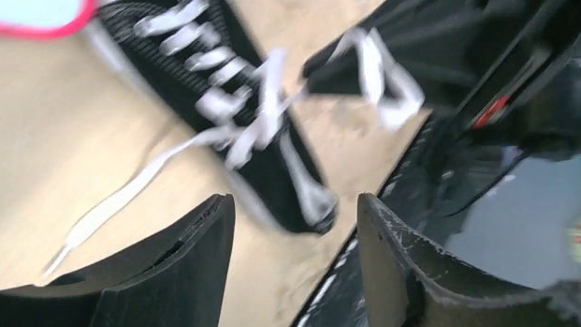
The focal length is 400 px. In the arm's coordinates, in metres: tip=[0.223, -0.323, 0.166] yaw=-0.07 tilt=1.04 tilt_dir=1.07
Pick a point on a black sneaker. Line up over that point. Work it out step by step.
Black sneaker: at (167, 33)
Spot straight below the gripper: (170, 183)
Error right in the image ≈ -0.017 m
Error up in the image ≈ 0.090 m
Image right, in the arm's axes = (cos(yaw), sin(yaw)) = (cos(-0.07), sin(-0.07)) = (0.998, -0.070)
Image up, in the arm's axes = (-sin(yaw), cos(yaw)) = (0.070, 0.998)
Move = error right × image right + error up × image up = -0.017 × (0.998, -0.070) + 0.090 × (0.070, 0.998) = (-0.011, 0.091) m
New position = tip + move = (0.223, -0.323) + (-0.011, 0.091) = (0.212, -0.232) m
Length of the move = √((-0.011)² + 0.091²) = 0.092 m
Lined up before moving (within 0.02 m)? 0.092 ≥ 0.02, so no
